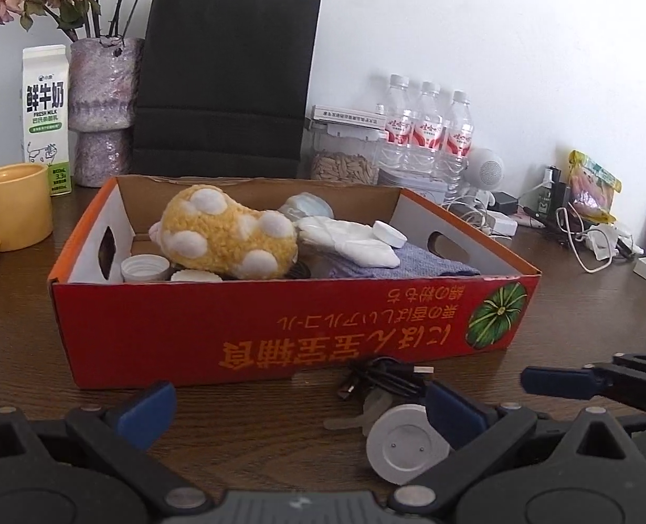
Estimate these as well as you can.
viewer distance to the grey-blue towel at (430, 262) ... 28.2cm
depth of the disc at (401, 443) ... 16.9cm
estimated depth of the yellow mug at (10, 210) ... 29.9cm
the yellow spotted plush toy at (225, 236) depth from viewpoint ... 26.0cm
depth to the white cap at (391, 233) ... 31.4cm
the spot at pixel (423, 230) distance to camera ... 41.6cm
